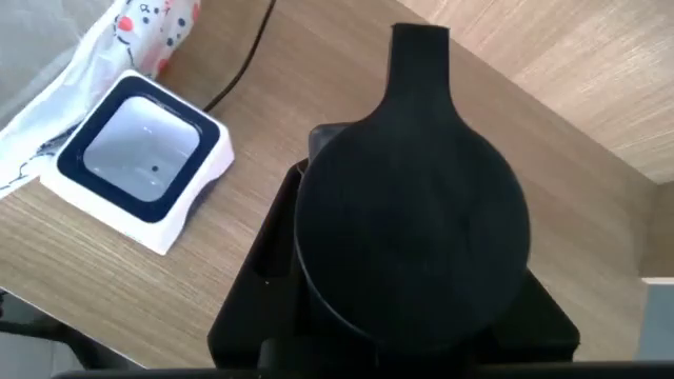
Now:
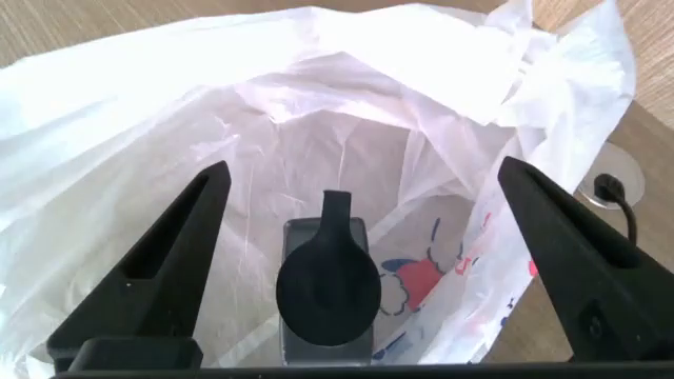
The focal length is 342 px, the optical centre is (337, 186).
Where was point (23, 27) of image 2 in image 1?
out of view
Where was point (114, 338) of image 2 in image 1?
on the gripper
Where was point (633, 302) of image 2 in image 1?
on the gripper
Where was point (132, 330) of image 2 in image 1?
on the gripper
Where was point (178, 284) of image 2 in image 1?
on the gripper
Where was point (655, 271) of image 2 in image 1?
on the gripper
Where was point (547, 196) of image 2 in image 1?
on the gripper
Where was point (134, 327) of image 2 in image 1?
on the gripper
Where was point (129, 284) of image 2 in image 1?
on the gripper
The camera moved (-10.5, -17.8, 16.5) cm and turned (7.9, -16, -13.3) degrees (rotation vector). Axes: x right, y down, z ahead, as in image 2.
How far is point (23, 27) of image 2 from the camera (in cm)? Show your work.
Same point in image 1: out of view, so can't triangulate
Depth by eye ≈ 24.2 cm
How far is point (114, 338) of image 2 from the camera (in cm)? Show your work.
Same point in image 1: it moves with the camera, so can't triangulate
Depth by eye ≈ 6.2 cm
